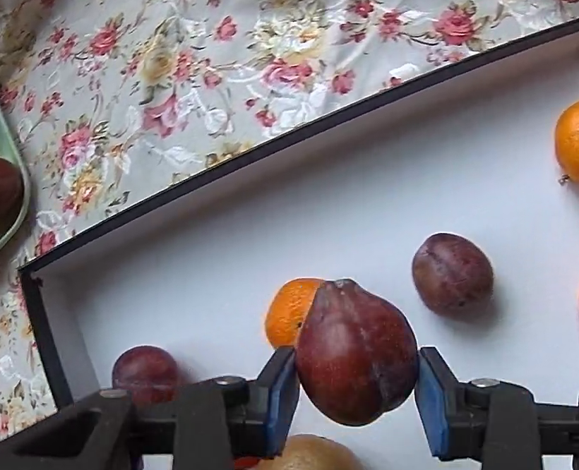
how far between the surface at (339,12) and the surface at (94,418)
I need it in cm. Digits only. 25.5
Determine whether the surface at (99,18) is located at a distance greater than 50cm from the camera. No.
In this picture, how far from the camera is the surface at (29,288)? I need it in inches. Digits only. 10.0
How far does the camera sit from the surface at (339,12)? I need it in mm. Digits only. 276
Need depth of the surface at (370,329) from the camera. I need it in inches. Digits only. 4.7
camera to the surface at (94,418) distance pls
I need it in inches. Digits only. 3.3
